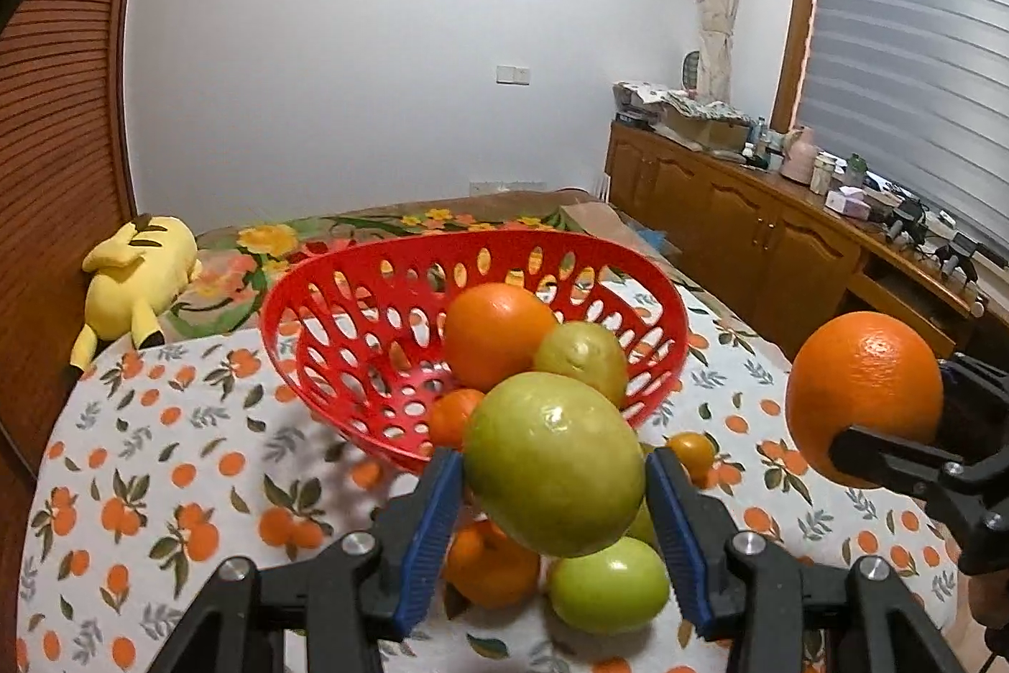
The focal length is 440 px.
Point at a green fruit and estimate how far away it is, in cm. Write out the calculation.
Pixel: (583, 359)
Opposite edges: (544, 337), (628, 376)
Size in pixels = sqrt((628 - 544)^2 + (376 - 337)^2) = 93 px
True size ≈ 5.3 cm
Depth = focal length * true size / size in pixels = 440 * 5.3 / 93 = 25.1 cm
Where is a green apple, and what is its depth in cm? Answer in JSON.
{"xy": [609, 592], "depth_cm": 16.9}
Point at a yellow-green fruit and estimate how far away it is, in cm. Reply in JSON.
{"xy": [555, 463], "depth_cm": 10.4}
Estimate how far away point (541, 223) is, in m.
1.369
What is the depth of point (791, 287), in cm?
139.4
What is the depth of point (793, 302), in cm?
139.7
